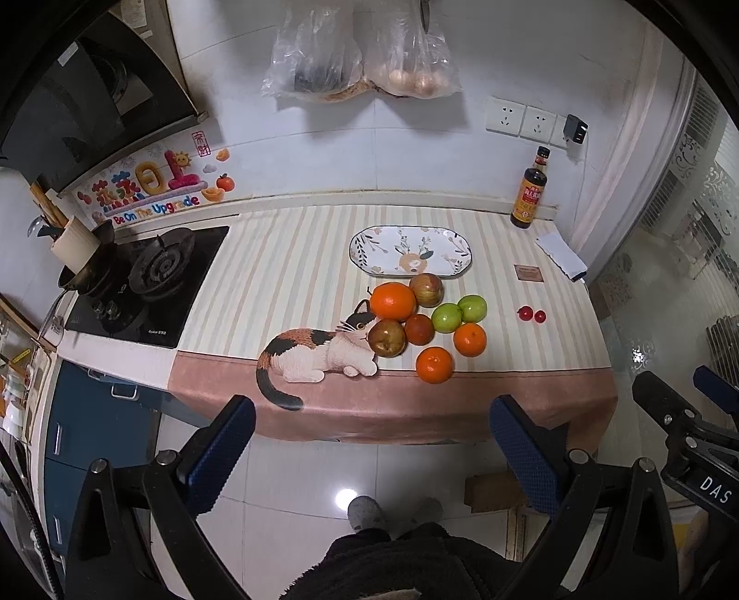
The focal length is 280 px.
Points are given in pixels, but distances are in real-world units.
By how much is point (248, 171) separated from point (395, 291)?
0.541 meters

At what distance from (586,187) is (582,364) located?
0.488 m

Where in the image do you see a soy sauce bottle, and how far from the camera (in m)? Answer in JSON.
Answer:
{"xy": [530, 192], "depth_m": 0.593}

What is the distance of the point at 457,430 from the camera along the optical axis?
498 mm

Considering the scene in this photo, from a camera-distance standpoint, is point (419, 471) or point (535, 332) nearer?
point (535, 332)

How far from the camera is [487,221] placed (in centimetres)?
70.6

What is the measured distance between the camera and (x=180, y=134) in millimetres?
523

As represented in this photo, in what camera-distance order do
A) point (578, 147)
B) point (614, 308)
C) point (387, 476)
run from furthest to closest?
point (387, 476)
point (614, 308)
point (578, 147)

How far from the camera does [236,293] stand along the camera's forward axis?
60.6 centimetres

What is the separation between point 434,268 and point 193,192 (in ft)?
2.485

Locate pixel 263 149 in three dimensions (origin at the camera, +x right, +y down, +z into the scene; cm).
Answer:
(-28.0, -42.4, 60.7)

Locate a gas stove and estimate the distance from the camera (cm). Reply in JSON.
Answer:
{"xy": [153, 277], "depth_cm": 62.4}

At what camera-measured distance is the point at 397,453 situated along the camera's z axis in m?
1.100

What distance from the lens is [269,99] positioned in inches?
19.13

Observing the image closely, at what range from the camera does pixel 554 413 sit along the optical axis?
1.502ft

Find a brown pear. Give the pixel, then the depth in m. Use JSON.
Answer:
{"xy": [387, 338], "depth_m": 0.474}

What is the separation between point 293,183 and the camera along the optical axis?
70.6 cm

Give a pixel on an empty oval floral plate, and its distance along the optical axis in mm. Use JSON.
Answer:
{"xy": [410, 250], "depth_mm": 642}

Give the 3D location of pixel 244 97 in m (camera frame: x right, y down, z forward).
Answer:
(-0.299, -0.507, 0.470)

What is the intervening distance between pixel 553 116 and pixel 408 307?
0.593 metres
